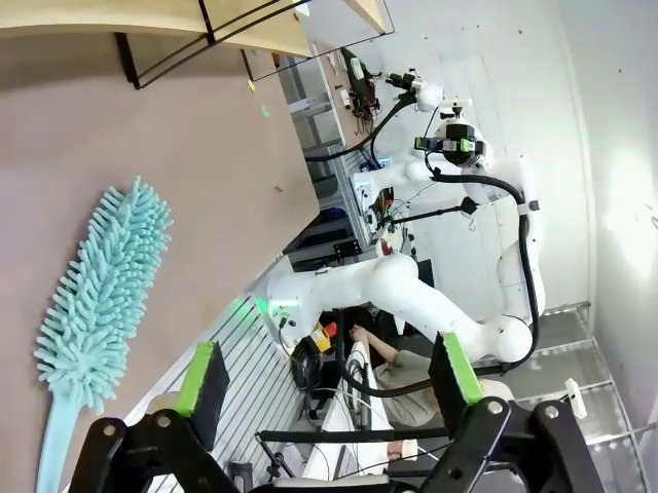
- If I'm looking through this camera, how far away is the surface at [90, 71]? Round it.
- That's 39 centimeters.
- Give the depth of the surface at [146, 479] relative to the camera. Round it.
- About 9 centimeters from the camera.
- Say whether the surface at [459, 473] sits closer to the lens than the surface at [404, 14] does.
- yes
